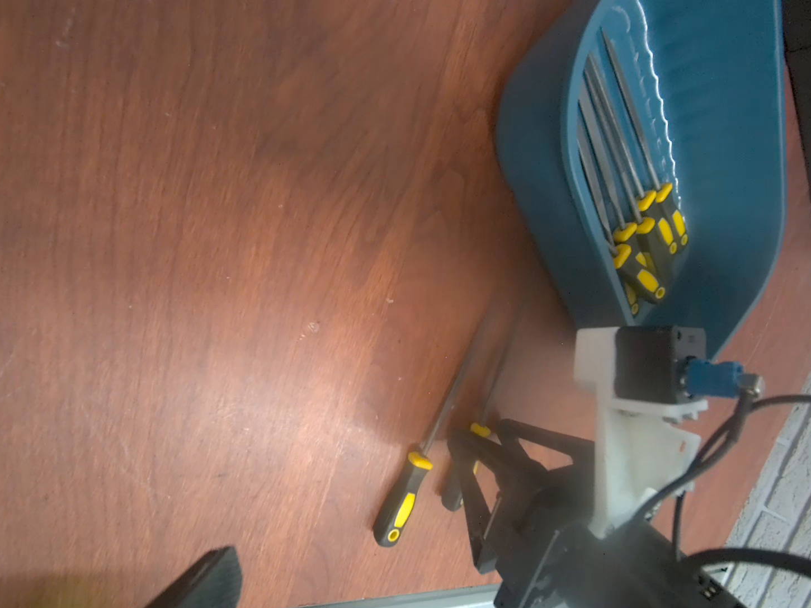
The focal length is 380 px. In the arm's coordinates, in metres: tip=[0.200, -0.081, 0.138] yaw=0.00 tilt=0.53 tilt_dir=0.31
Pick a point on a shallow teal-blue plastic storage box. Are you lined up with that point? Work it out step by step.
Shallow teal-blue plastic storage box: at (698, 52)
Where the gripper would land: (299, 374)
Error right in the picture ≈ 0.254 m
Error up in the picture ≈ 0.167 m
Picture right, in the arm's axes = (cos(yaw), sin(yaw)) = (cos(0.00), sin(0.00)) = (1.000, 0.000)
Picture up, in the arm's axes = (-sin(yaw), cos(yaw)) = (0.000, 1.000)
Move = error right × picture right + error up × picture up = 0.254 × (1.000, 0.000) + 0.167 × (0.000, 1.000) = (0.254, 0.167) m
New position = tip + move = (0.200, -0.081) + (0.254, 0.167) = (0.454, 0.086) m
Length of the move = √(0.254² + 0.167²) = 0.304 m
Lined up (within 0.02 m)? 0.304 ≥ 0.02, so no
